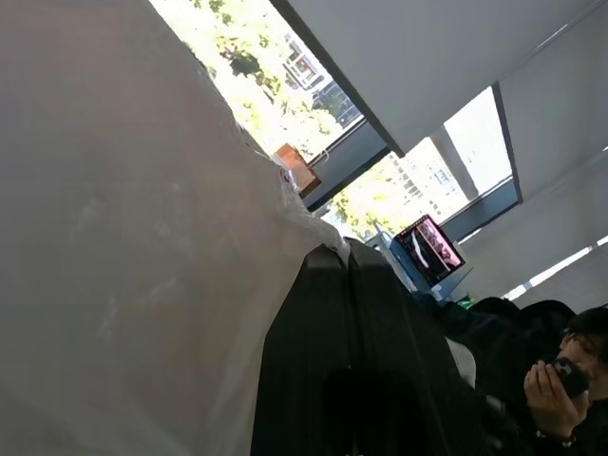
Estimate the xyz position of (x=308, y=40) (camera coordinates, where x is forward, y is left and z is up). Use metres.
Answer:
(0.776, -0.011, 0.392)

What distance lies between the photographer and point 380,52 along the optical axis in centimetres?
86.7

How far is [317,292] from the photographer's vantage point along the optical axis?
72 millimetres

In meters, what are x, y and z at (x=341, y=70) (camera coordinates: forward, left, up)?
(0.865, -0.089, 0.366)

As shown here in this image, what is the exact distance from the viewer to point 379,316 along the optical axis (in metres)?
0.07

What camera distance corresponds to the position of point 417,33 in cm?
86.1

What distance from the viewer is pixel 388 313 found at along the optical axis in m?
0.07

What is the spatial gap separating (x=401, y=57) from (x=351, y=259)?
0.95m

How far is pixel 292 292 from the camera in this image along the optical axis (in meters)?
0.07

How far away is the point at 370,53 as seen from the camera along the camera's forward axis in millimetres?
859

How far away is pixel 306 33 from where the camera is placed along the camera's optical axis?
0.76 m

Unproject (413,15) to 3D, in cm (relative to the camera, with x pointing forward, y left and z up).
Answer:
(82.2, -24.4, 47.2)

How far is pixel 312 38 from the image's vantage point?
0.77 m
